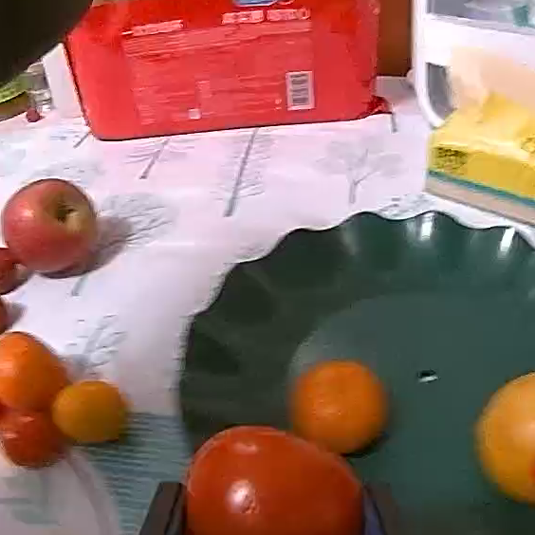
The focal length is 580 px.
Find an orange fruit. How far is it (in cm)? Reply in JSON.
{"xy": [336, 397], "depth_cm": 23.4}
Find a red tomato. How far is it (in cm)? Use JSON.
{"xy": [272, 505], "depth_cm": 10.6}
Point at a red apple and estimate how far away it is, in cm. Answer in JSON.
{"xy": [51, 217], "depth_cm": 34.5}
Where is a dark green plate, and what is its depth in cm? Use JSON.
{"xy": [447, 307], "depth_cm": 31.5}
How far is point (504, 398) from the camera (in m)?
0.22
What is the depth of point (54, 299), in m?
0.36
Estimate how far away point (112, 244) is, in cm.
40.0
